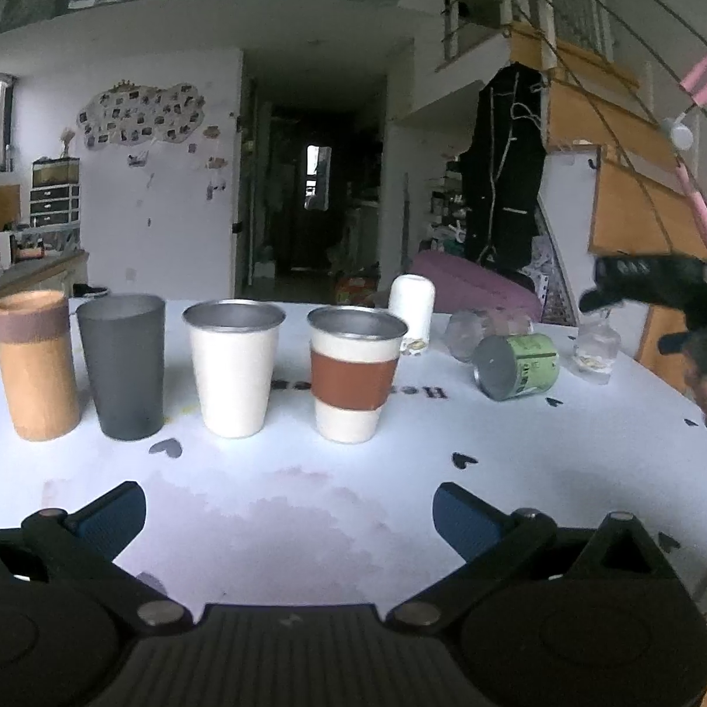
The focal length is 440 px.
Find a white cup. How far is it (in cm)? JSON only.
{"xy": [234, 368], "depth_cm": 34.1}
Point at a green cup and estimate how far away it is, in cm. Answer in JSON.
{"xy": [516, 365], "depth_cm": 43.1}
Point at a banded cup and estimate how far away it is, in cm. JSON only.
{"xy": [356, 372], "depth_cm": 33.8}
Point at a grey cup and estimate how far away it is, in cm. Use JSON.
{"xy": [124, 366], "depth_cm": 32.7}
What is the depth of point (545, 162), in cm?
92.0
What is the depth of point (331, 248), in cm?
446.8
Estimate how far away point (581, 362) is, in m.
0.55
